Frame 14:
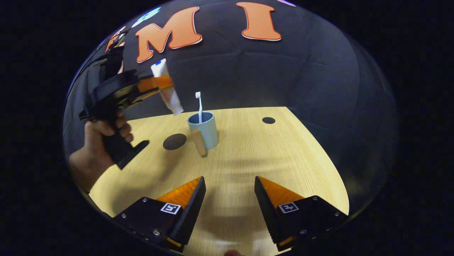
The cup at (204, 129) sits 11 inches from the camera.
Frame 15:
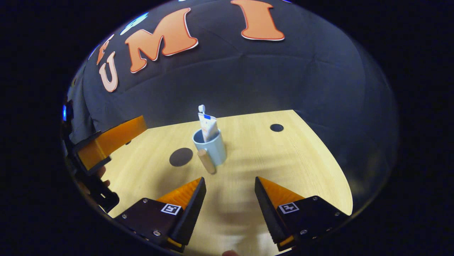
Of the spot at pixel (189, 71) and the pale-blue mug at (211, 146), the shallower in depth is the pale-blue mug at (211, 146).
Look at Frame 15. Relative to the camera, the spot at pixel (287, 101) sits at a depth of 18 inches.
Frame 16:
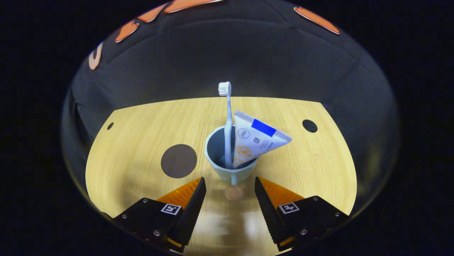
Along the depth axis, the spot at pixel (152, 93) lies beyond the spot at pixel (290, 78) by 3 inches.
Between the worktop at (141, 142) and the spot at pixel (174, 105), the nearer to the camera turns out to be the worktop at (141, 142).
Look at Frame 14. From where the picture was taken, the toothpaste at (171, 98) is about 9 inches away.
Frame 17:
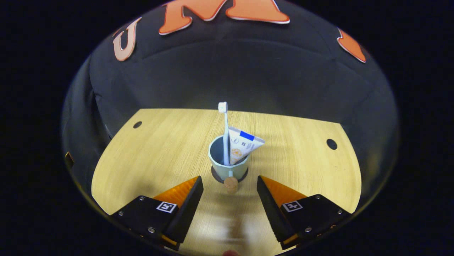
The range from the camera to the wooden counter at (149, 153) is 11 inches.
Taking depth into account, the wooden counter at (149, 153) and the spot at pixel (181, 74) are 12 inches apart.
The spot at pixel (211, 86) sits 14 inches from the camera.
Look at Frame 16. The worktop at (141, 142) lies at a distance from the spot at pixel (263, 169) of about 14 inches.
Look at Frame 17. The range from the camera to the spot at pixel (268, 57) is 9 inches.
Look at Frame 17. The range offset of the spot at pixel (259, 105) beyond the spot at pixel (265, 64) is 6 inches.
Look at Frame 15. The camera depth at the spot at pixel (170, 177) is 12 inches.
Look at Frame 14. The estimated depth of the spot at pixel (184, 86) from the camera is 19 inches.
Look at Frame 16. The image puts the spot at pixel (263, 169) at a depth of 8 inches.
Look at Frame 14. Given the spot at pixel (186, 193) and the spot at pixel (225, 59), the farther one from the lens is the spot at pixel (225, 59).
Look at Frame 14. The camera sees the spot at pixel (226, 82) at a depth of 18 inches.
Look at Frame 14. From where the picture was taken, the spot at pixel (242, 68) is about 16 inches away.
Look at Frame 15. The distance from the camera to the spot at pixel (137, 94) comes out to 17 inches.
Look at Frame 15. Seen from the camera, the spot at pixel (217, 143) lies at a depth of 11 inches.
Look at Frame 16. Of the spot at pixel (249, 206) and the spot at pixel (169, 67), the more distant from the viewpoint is the spot at pixel (169, 67).
